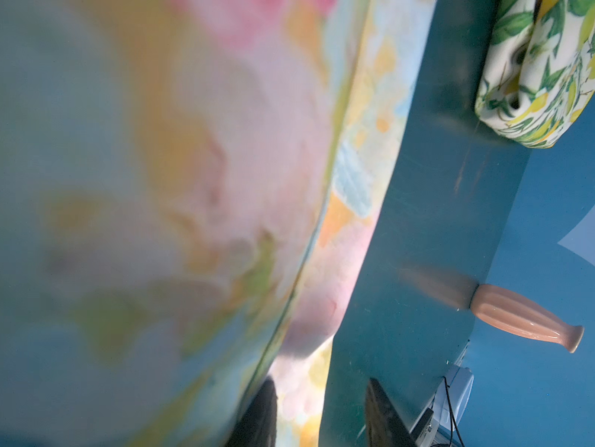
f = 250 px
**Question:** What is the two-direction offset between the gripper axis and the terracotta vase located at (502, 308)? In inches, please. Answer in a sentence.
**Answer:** Aligning the claw with the terracotta vase located at (502, 308) in the tool frame takes 11.0 in right and 6.5 in down.

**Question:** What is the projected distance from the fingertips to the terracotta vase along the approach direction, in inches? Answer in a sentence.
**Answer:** The along-axis distance from the fingertips to the terracotta vase works out to 9.1 in.

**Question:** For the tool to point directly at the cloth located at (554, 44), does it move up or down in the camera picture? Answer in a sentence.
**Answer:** To be aimed dead at the cloth located at (554, 44), I should move in my camera view up.

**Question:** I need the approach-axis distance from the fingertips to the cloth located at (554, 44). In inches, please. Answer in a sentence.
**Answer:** Along where the gripper points, the separation between its tips and the cloth located at (554, 44) is 3.7 in.

